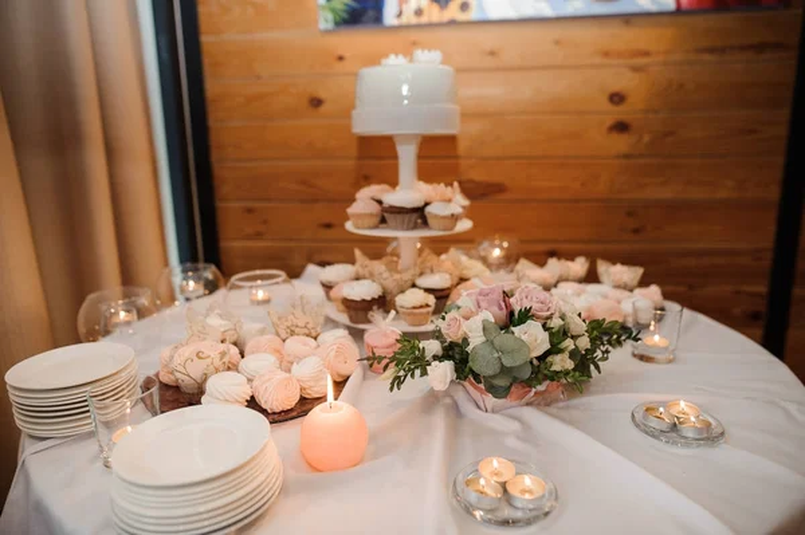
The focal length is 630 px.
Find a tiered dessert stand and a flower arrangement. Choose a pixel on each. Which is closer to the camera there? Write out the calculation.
Tiered dessert stand: pixel (405, 121), depth ~ 113.5 cm
Flower arrangement: pixel (506, 343), depth ~ 81.3 cm
Depths: 81.3 < 113.5
Closer to the camera: flower arrangement
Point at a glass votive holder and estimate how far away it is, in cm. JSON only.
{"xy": [122, 413], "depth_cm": 78.7}
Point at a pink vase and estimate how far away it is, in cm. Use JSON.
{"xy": [515, 396], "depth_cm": 89.1}
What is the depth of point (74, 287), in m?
1.403
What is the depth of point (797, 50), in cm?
162.2
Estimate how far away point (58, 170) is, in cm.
135.5
